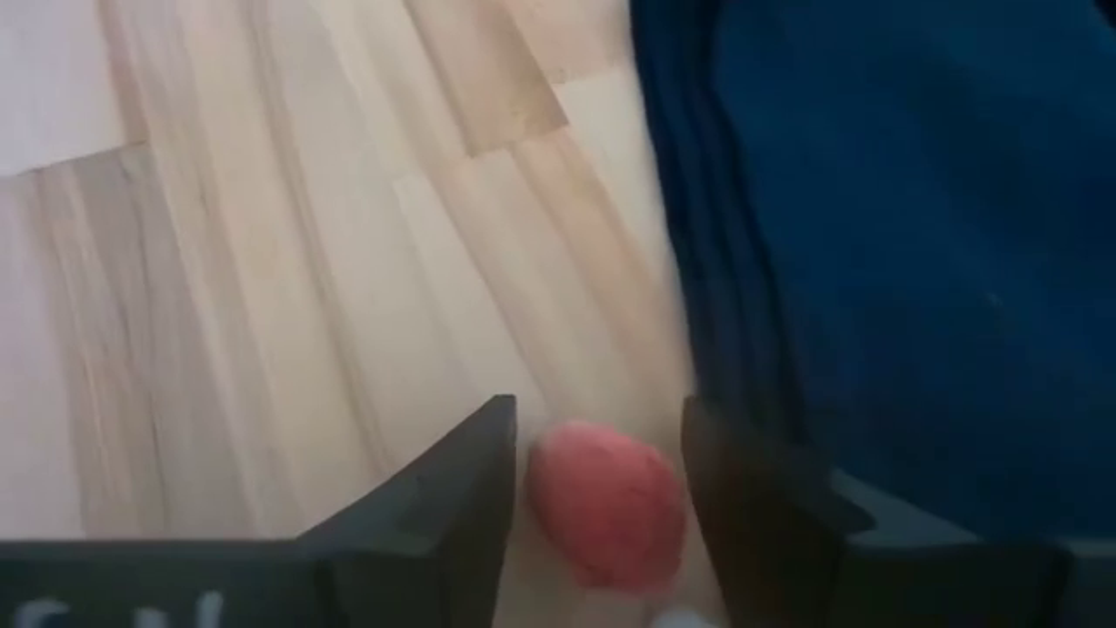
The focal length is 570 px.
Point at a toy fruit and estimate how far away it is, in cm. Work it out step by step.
Location: (605, 510)
Edges: (528, 496), (685, 519)
Size in pixels = √((685 - 528)² + (519 - 496)²) = 159 px
Physical size ≈ 2.6 cm
Distance from the camera = focal length × physical size / size in pixels = 570 × 2.6 / 159 = 9.3 cm
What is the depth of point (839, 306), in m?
0.107
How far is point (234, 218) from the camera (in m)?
0.109
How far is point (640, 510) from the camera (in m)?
0.088
